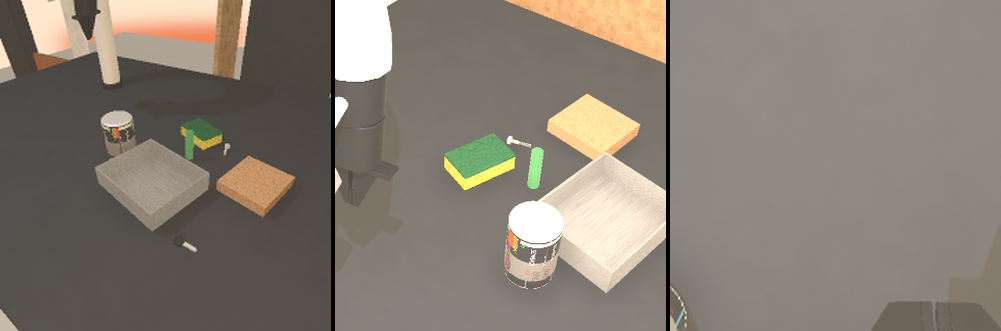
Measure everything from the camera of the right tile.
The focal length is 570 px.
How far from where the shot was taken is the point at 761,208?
1.191 ft

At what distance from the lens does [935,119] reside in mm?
336

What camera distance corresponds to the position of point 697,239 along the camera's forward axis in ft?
1.224

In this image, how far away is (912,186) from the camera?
0.353 meters

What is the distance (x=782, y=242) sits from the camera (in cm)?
37.1

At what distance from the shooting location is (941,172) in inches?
13.72

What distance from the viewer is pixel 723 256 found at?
377 mm
